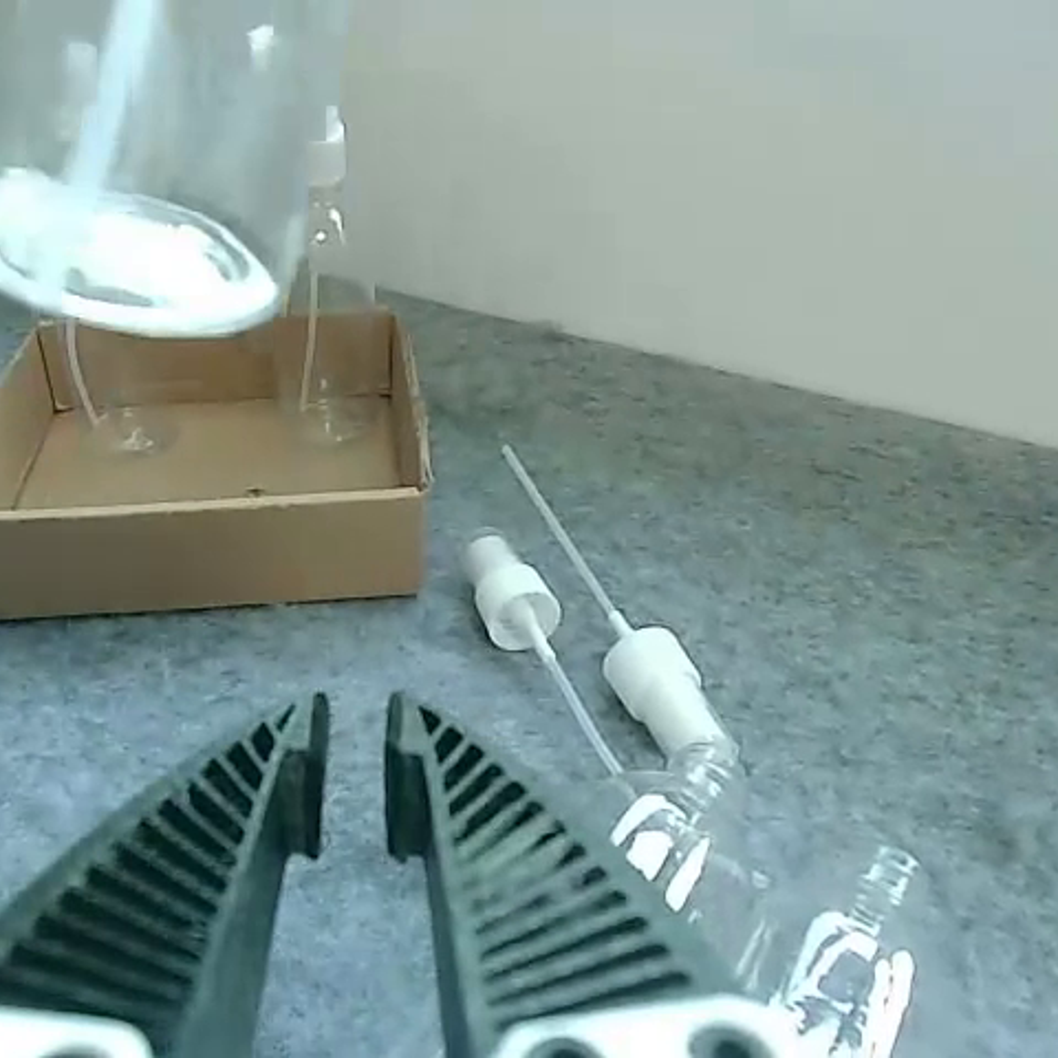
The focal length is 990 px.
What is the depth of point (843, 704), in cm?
28.5
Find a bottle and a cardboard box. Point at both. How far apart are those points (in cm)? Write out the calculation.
Bottle: at (322, 395), depth: about 41.7 cm
Cardboard box: at (42, 523), depth: about 29.5 cm
Gap across the image: about 9.1 cm
Depth gap = 41.7 - 29.5 = 12.2 cm
Straight-line distance = sqrt(gap across the image^2 + depth gap^2) = sqrt(9.1^2 + 12.2^2) = 15.2 cm
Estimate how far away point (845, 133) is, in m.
0.39
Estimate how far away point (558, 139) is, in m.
0.45
